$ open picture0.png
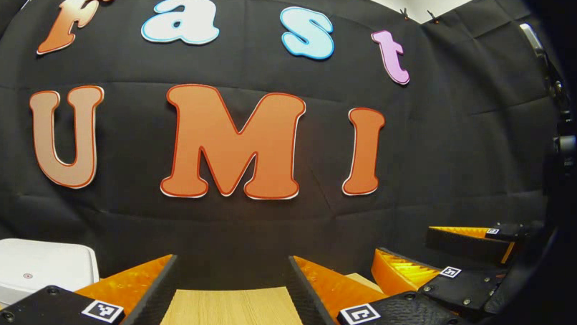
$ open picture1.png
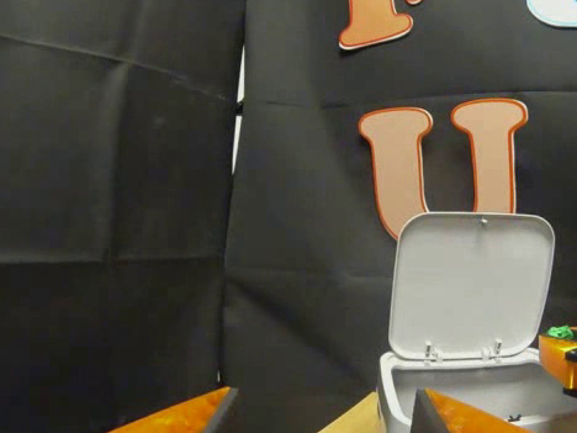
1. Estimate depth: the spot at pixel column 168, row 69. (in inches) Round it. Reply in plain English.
The spot at pixel column 168, row 69 sits 29in from the camera.
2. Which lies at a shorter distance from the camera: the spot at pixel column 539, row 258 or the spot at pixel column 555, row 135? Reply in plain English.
Of the spot at pixel column 539, row 258 and the spot at pixel column 555, row 135, the one in front from the camera's view is the spot at pixel column 539, row 258.
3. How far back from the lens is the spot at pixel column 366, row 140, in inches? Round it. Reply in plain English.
As far as I can tell, the spot at pixel column 366, row 140 is 31in from the camera.
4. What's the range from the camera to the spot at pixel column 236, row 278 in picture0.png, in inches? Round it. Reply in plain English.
The spot at pixel column 236, row 278 in picture0.png sits 25in from the camera.
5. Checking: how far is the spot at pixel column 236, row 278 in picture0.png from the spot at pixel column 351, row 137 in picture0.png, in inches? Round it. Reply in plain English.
The actual distance between the spot at pixel column 236, row 278 in picture0.png and the spot at pixel column 351, row 137 in picture0.png is close to 24in.
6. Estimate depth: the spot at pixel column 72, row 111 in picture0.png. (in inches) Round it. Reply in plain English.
Looking through the camera, the spot at pixel column 72, row 111 in picture0.png is about 16in away.
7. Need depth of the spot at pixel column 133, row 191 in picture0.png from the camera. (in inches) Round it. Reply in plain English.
The depth at the spot at pixel column 133, row 191 in picture0.png is 19in.
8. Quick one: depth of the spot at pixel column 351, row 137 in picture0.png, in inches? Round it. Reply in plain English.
The distance between the lens and the spot at pixel column 351, row 137 in picture0.png is 27in.
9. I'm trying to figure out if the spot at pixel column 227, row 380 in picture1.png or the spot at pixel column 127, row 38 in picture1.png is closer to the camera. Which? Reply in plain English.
Checking the spot at pixel column 227, row 380 in picture1.png against the spot at pixel column 127, row 38 in picture1.png, the one with less depth is the spot at pixel column 127, row 38 in picture1.png.
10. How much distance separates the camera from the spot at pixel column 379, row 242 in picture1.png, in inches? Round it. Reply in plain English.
The spot at pixel column 379, row 242 in picture1.png lies at roughly 32in from the camera.
